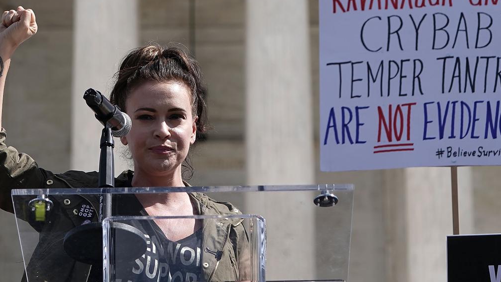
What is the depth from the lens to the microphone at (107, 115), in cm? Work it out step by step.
Edges: (85, 91), (127, 133)
True size across the view ≈ 32.8 cm
Size in pixels = sqrt((127 - 85)^2 + (133 - 91)^2) = 59 px
Focal length ≈ 1020 px
Distance = focal length * true size / size in pixels = 1020 * 32.8 / 59 = 567.1 cm
